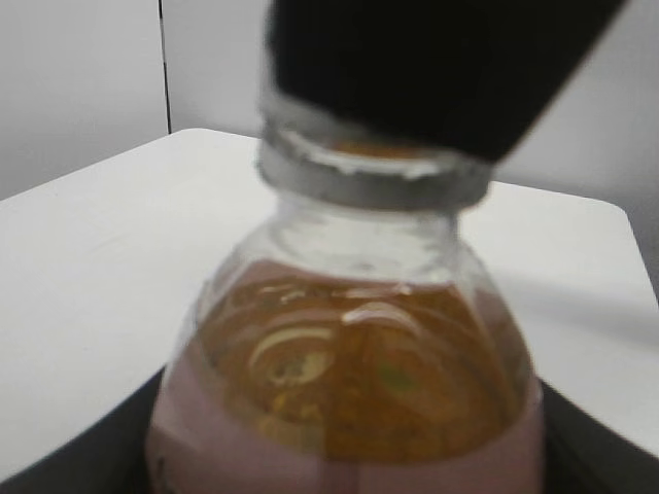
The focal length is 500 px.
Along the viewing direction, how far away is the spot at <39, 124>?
Approximately 53.2 centimeters

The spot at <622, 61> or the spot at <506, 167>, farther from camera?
The spot at <506, 167>

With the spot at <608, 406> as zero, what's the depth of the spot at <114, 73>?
Approximately 31.9 centimeters

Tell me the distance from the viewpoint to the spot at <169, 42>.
Approximately 63.5 centimeters

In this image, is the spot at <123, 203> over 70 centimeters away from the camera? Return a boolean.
False

